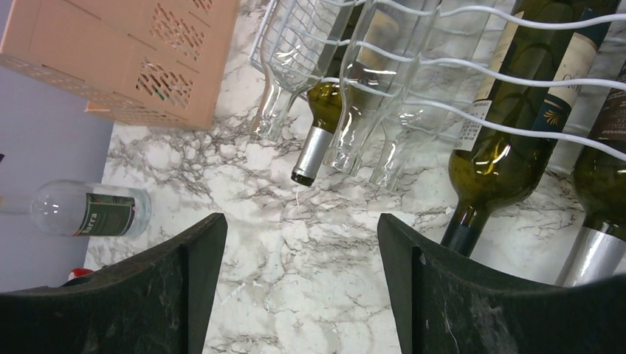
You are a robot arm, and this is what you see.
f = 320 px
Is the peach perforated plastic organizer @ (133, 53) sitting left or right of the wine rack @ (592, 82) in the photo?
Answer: left
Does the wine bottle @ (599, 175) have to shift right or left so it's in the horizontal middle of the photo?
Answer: left
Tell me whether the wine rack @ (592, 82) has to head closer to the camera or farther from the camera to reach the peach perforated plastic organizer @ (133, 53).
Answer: farther
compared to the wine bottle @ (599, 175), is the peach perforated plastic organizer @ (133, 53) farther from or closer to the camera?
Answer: farther
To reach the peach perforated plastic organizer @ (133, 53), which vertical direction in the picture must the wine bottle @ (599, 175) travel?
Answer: up
